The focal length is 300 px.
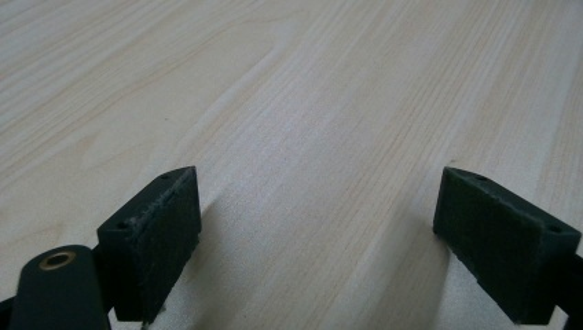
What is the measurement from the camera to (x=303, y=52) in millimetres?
142

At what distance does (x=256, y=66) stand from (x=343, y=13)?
5.9 centimetres

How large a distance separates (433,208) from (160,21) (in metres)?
0.156

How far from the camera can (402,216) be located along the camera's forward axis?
0.103 m

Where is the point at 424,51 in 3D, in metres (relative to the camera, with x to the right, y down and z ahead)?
(0.065, -0.055, 0.143)

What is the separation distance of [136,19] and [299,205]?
131mm

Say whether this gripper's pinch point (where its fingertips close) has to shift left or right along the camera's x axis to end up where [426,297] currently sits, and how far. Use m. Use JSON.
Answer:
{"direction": "right", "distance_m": 0.031}

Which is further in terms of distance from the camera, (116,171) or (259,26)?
(259,26)

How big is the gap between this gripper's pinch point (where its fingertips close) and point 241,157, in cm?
3.1

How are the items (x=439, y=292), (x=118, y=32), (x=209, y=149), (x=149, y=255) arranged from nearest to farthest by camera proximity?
(x=149, y=255) < (x=439, y=292) < (x=209, y=149) < (x=118, y=32)

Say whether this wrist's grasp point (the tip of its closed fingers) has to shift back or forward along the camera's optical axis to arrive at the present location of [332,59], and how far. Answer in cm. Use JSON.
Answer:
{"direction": "forward", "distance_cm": 2.7}

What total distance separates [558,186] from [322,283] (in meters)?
0.095

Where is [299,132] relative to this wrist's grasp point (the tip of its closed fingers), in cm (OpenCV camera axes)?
(-0.7, -1.9, 0.8)

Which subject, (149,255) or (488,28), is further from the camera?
(488,28)

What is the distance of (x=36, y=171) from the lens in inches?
4.39

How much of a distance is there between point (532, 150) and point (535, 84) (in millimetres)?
38

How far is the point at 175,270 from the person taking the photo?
75 millimetres

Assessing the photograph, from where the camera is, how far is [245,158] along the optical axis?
0.375 ft

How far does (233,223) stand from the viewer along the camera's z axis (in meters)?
0.102

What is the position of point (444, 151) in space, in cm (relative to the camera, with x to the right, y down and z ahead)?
(6.0, -0.5, 11.6)

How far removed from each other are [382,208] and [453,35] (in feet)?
0.343

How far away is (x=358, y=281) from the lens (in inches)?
3.67

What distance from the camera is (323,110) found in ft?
0.411

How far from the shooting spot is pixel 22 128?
0.396 feet

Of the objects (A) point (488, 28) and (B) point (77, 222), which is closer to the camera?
(B) point (77, 222)

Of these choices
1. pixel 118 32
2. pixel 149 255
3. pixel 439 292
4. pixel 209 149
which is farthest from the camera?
pixel 118 32

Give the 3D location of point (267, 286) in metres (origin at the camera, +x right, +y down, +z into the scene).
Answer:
(-0.007, 0.038, 0.093)
